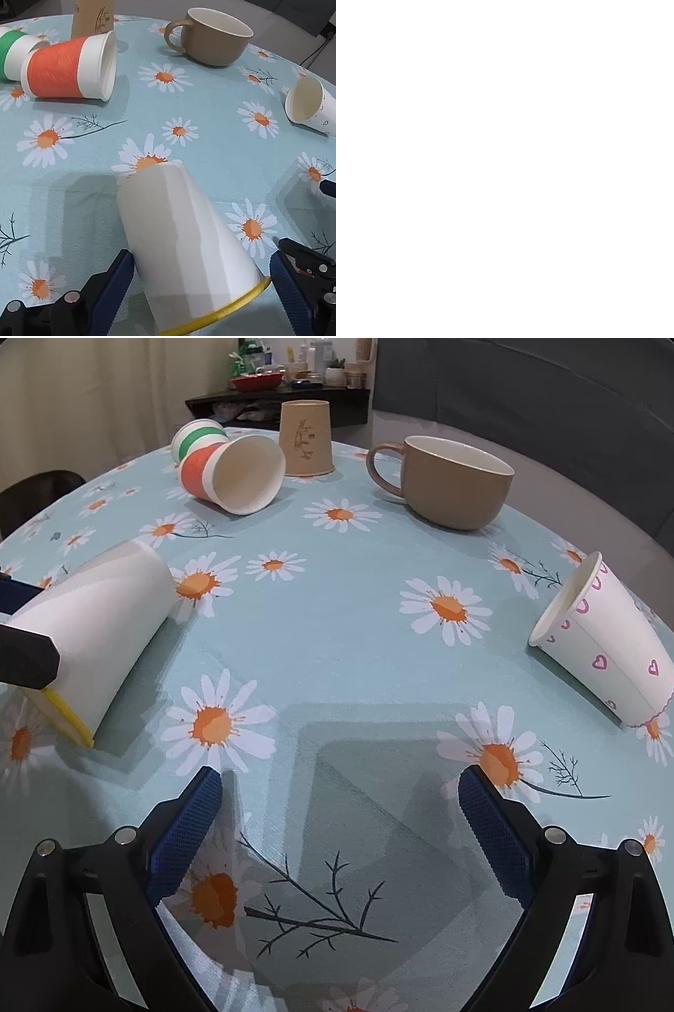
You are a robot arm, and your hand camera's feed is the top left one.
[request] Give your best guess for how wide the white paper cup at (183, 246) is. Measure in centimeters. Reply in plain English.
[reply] The width across the white paper cup at (183, 246) works out to 5.5 centimeters.
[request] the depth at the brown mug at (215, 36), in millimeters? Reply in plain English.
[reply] From the viewpoint of this photo, the brown mug at (215, 36) is 223 millimeters away.
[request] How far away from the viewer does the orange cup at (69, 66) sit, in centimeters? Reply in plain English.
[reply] From the lens, the orange cup at (69, 66) is about 13.9 centimeters away.
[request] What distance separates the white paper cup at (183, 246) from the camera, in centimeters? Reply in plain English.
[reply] The white paper cup at (183, 246) has a depth from the camera of 10.5 centimeters.
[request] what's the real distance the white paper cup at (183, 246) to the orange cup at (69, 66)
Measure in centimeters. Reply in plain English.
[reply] A string stretched from the white paper cup at (183, 246) to the orange cup at (69, 66) would measure 17.3 centimeters.
